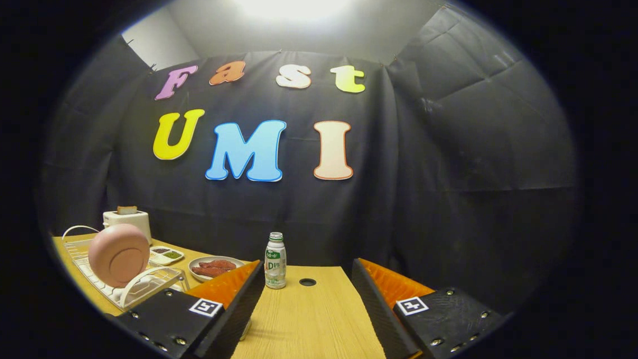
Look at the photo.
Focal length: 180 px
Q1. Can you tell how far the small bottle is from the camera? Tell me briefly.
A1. The camera is 0.446 metres from the small bottle.

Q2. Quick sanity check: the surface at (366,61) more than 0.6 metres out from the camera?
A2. Yes

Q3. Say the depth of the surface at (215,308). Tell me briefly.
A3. 0.054 metres.

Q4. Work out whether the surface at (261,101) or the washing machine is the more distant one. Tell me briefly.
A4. I can't see the washing machine here.

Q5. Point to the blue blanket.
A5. I can't see the blue blanket here.

